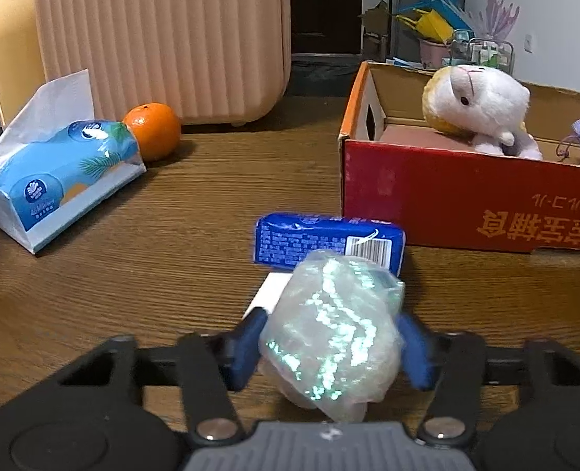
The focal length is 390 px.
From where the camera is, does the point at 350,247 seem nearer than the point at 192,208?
Yes

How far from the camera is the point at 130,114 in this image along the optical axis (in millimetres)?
353

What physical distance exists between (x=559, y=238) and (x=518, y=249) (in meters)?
0.03

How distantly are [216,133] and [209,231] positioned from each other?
0.612ft

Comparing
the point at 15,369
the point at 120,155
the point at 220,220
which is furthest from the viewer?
the point at 120,155

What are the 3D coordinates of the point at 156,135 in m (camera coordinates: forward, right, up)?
(0.351, -0.130, 0.094)

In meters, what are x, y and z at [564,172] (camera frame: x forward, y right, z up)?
(0.185, 0.159, 0.036)

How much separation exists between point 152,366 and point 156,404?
0.287 feet

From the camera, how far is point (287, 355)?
124 mm

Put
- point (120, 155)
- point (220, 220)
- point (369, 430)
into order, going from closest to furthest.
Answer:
point (369, 430) < point (220, 220) < point (120, 155)

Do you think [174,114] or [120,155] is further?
[174,114]

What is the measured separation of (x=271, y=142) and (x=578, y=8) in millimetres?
1384

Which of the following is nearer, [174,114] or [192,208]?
[192,208]

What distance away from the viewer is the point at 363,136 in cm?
26.9

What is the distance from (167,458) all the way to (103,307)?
189mm

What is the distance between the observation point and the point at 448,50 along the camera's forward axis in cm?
204.6

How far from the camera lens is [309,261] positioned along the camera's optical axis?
14.8 centimetres

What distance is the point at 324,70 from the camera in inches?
45.37

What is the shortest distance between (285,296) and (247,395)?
0.208 feet

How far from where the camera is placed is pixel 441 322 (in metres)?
0.19

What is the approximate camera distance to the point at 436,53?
223.5 centimetres

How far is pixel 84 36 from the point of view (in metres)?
0.36

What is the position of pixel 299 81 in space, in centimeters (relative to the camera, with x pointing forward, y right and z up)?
(117.6, 2.3, 49.1)
